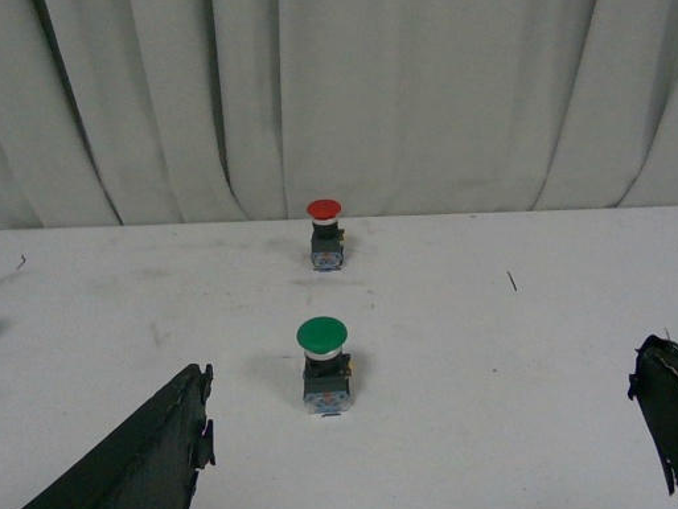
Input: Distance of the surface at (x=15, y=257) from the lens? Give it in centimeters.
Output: 67.4
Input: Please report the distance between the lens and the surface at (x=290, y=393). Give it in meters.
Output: 0.454
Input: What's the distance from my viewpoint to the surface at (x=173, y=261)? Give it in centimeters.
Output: 64.5
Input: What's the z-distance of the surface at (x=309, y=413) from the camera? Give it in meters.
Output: 0.433
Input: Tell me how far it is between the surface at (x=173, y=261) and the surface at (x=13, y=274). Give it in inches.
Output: 7.4
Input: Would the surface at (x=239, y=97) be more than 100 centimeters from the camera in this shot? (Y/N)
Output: N.
